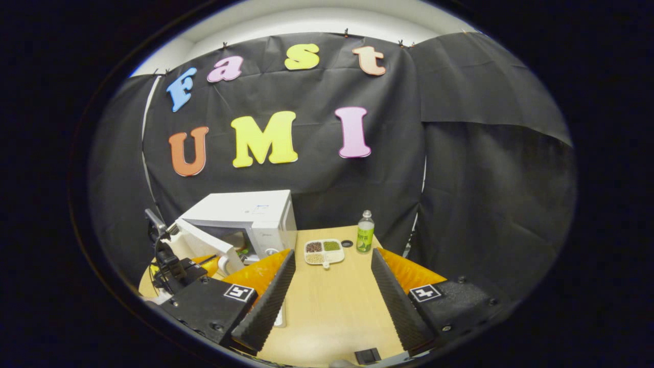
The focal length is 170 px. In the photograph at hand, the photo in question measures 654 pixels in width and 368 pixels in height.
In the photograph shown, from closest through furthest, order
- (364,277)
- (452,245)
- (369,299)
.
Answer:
1. (369,299)
2. (364,277)
3. (452,245)

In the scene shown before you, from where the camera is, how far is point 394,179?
2.827 ft

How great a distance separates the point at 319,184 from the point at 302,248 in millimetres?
375

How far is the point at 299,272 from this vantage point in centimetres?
53.5

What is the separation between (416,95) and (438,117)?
0.21 meters

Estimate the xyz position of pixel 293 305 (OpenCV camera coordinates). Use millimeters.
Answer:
(-111, 418, 375)

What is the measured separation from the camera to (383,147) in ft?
2.65

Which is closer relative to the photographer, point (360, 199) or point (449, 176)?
point (449, 176)

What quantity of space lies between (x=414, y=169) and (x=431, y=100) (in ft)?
1.55

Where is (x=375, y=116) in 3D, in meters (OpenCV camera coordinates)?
(0.237, -0.412, 0.736)

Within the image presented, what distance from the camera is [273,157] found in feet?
2.62

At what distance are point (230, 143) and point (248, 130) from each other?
121mm

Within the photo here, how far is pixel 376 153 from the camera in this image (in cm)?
81.8

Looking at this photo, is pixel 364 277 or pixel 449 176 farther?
pixel 449 176

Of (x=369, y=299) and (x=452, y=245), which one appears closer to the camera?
(x=369, y=299)

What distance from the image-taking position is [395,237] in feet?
3.36

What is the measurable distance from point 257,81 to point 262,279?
3.192 ft

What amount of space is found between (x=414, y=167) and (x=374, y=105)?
44.9 centimetres

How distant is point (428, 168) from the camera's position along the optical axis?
80.4 centimetres

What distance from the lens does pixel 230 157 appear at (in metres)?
0.75

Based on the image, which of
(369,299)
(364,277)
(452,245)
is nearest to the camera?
(369,299)

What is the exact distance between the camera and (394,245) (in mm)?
1052

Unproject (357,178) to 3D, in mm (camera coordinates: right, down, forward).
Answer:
(156, -57, 859)
